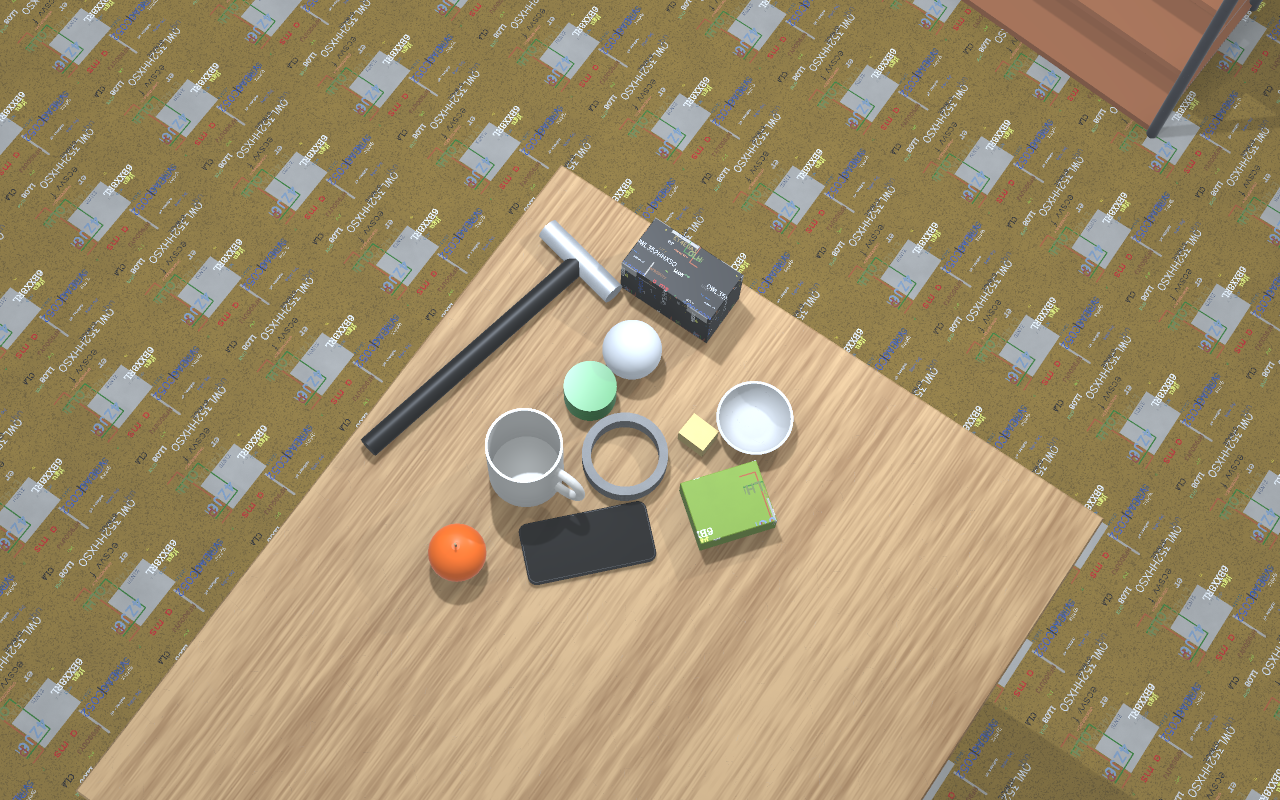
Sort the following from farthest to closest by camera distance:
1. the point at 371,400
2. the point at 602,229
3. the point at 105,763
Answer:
the point at 371,400 > the point at 602,229 > the point at 105,763

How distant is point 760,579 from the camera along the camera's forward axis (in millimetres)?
2338

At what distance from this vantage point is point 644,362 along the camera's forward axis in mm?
2355

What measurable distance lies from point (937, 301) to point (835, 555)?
3.107 feet

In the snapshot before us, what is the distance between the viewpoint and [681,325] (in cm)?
242.2

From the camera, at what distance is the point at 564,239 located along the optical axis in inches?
95.58

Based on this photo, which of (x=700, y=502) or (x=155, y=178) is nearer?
(x=700, y=502)

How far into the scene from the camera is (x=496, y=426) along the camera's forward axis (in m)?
2.293

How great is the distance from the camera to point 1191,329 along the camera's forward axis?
10.518 ft

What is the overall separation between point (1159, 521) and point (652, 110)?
38.81 inches

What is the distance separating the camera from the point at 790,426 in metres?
2.364

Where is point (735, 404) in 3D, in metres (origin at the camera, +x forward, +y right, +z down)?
(2.390, 0.107, 0.005)

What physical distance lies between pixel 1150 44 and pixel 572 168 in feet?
2.886

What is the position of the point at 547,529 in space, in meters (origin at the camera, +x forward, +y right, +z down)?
(2.341, -0.102, 0.142)

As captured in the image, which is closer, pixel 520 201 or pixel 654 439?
pixel 654 439

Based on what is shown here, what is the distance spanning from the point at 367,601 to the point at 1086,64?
1.595m

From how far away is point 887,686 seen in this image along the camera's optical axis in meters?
2.305
